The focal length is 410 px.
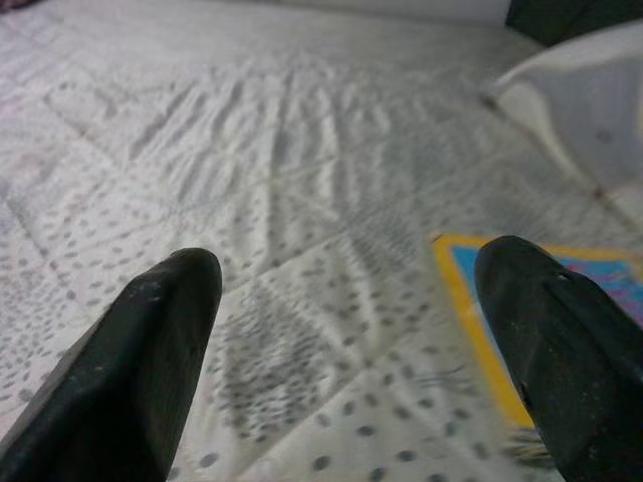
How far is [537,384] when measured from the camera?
0.07 m

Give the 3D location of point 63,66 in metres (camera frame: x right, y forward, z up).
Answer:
(-0.397, 0.618, 0.268)

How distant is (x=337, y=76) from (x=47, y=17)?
65.1cm

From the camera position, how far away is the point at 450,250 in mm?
335

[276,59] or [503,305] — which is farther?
[276,59]

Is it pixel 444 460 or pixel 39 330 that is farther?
pixel 39 330

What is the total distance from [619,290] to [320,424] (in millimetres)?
268

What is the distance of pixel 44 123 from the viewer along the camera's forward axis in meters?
0.46

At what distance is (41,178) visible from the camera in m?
0.37

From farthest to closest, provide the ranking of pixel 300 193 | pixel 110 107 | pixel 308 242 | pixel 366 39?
pixel 366 39 > pixel 110 107 > pixel 300 193 > pixel 308 242

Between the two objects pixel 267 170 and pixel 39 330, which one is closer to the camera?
pixel 39 330

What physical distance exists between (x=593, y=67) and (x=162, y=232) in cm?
51.5

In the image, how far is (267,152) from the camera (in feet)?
1.48

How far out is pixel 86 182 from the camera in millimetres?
372

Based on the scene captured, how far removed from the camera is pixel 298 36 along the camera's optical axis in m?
0.91

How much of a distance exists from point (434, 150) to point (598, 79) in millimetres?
196

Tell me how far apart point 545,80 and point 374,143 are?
10.02 inches

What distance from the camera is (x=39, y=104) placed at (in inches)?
19.66

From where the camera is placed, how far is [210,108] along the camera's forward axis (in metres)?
0.53

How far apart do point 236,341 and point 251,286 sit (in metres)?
0.05

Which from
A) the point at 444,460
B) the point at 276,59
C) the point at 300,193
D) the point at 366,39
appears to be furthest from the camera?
the point at 366,39

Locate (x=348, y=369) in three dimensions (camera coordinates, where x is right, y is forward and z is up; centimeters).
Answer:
(1.4, 24.1, -7.5)

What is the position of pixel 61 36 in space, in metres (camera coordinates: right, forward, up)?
(-0.484, 0.749, 0.379)
